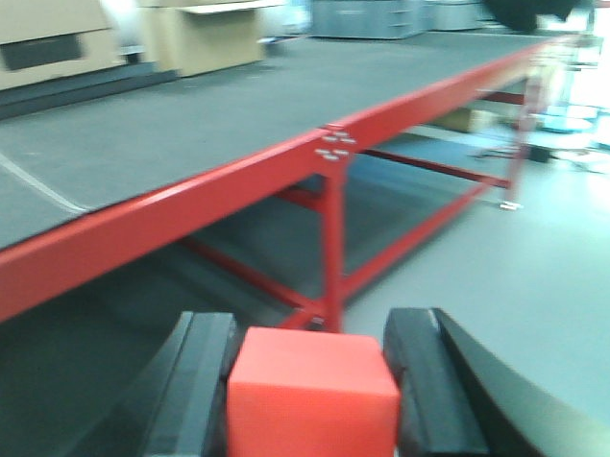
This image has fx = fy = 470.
| farther of the magnetic block @ [311, 396] and the surface at [369, 217] | surface at [369, 217] |
| the magnetic block @ [311, 396] to the surface at [289, 162] straight line (m) | 0.87 |
| the surface at [213, 310] range from camera (m) | 1.75 |
| depth reading for the surface at [331, 182] (m) | 1.07 |
